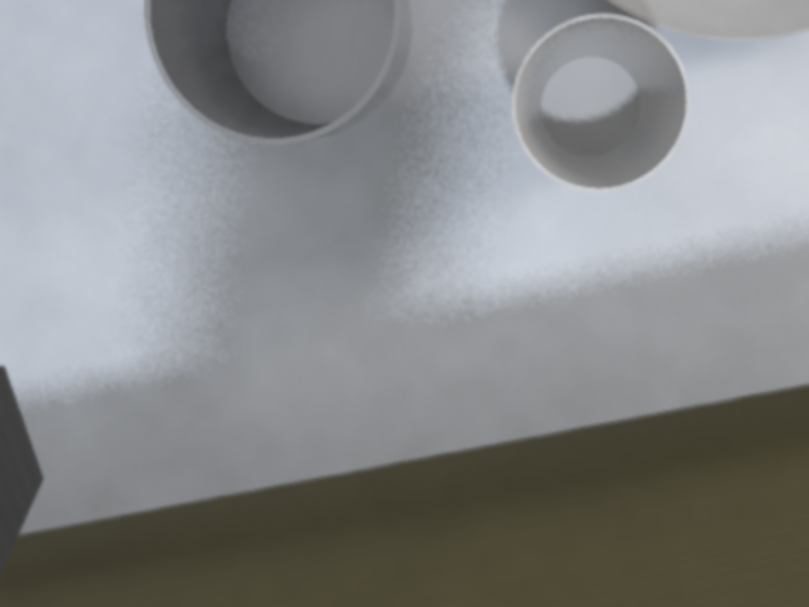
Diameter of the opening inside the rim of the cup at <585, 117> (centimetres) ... 5.7 cm
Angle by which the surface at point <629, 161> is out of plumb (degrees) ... 11°
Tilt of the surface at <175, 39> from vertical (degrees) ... 2°
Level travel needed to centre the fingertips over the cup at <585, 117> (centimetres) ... 5.4 cm
